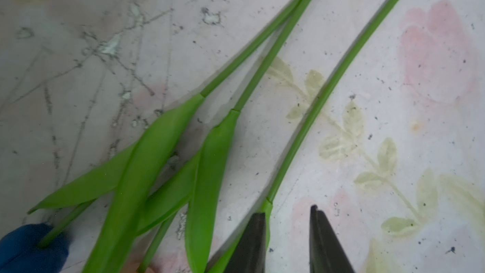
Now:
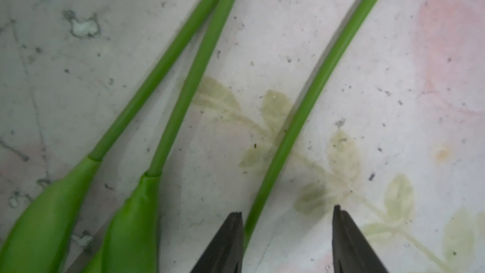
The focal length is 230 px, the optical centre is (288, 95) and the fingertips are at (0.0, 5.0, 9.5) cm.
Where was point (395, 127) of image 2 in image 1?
[386, 104]
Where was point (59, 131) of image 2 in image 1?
[179, 79]
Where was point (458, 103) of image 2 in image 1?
[425, 93]
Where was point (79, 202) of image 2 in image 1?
[185, 124]
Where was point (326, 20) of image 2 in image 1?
[349, 33]
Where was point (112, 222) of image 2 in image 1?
[206, 139]
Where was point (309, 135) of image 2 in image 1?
[333, 102]
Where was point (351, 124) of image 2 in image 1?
[359, 98]
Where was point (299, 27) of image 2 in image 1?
[333, 35]
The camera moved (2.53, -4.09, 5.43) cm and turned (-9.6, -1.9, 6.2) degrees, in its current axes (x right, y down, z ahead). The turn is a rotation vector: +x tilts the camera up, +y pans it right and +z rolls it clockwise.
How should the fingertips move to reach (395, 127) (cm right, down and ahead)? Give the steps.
Match in image 1: (386, 104)
Lens distortion: small
With the camera's turn undone = (386, 104) rotated by (9.6, 1.9, -6.2) degrees = (395, 54)
Disparity in y = 54 - 127 = -73 px
Pixels from centre = 54 - 95 = -41 px
Depth = (focal length * move down - pixels from centre * move ahead) / disparity = (230 * (-4.09) - (-41) * 5.43) / (-73) = (-940.7 - (-222.63)) / (-73) = -718.07 / (-73) = 9.8 cm
Right of the camera = (x - centre x) * depth / focal length = (395 - 288) * 9.8 / 230 = 4.6 cm
Down from the camera = (y - centre y) * depth / focal length = (127 - 95) * 9.8 / 230 = 1.4 cm
From the fingertips = (right, down, depth) - fingertips = (4.6, 1.4, 9.8) - (0.0, 5.0, 9.5) = (4.6, -3.6, 0.3) cm
Between the fingers? no
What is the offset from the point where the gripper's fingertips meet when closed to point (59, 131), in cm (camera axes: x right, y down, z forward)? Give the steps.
Match in image 1: (179, 79)
Lens distortion: small
With the camera's turn undone = (179, 79) rotated by (9.6, 1.9, -6.2) degrees = (183, 52)
Disparity in x = 183 - 59 = 124 px
Pixels from centre = 183 - 288 = -105 px
Depth = (focal length * move right - pixels from centre * move ahead) / disparity = (230 * 2.53 - (-105) * 5.43) / 124 = (581.9 - (-570.15)) / 124 = 1152.05 / 124 = 9.3 cm
Right of the camera = (x - centre x) * depth / focal length = (59 - 288) * 9.3 / 230 = -9.3 cm
Down from the camera = (y - centre y) * depth / focal length = (131 - 95) * 9.3 / 230 = 1.5 cm
From the fingertips = (right, down, depth) - fingertips = (-9.3, 1.5, 9.3) - (0.0, 5.0, 9.5) = (-9.3, -3.5, -0.2) cm
Between the fingers? no
